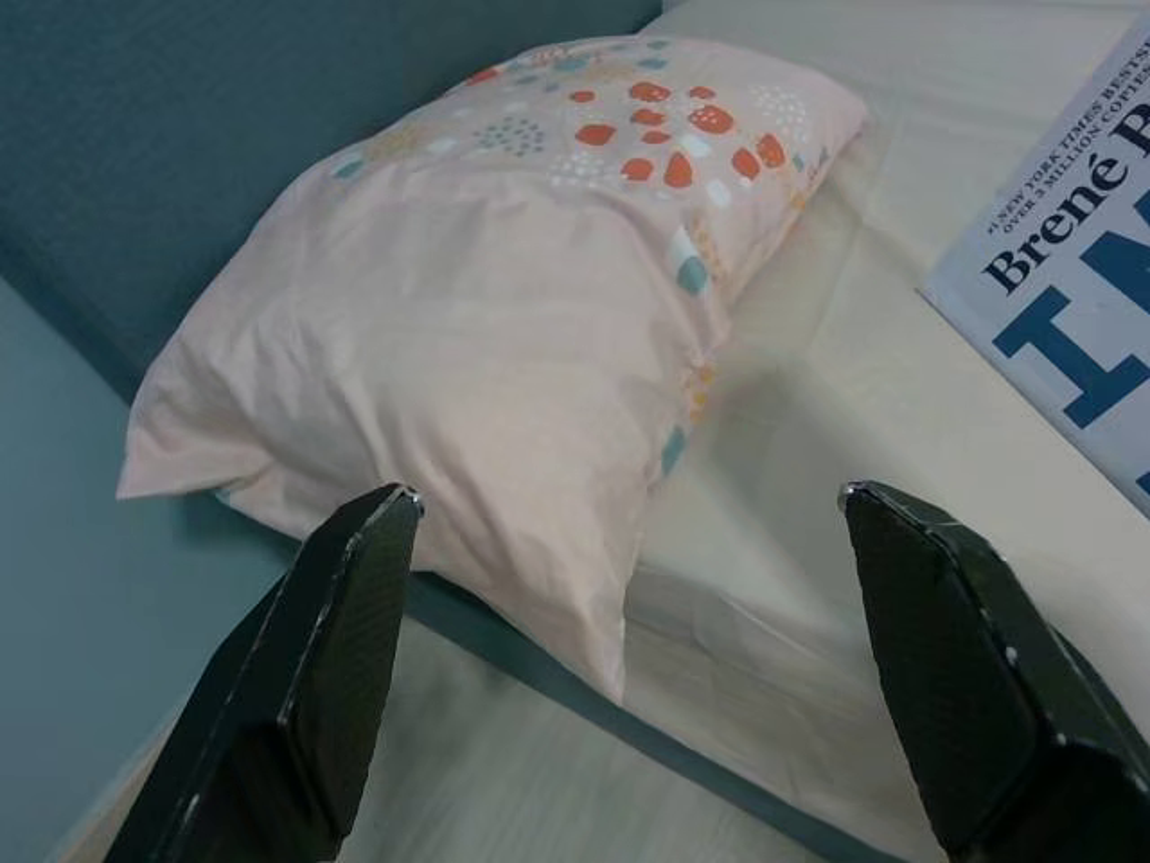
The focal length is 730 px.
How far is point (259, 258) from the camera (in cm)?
52.7
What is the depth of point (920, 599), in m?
0.088
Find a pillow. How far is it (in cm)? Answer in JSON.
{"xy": [487, 306], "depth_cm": 46.1}
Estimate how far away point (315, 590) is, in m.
0.079
